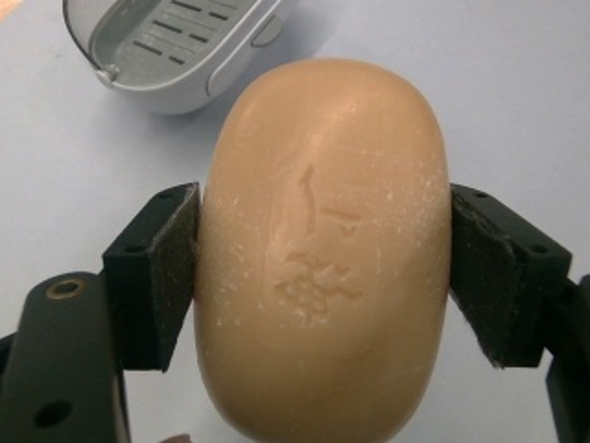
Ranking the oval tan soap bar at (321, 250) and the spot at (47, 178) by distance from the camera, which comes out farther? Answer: spot at (47, 178)
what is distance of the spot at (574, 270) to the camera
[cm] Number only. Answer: 20.0
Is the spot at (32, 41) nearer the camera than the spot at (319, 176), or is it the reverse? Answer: spot at (319, 176)
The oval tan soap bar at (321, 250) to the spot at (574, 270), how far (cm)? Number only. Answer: 18.1
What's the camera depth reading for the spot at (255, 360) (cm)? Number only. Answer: 8.0
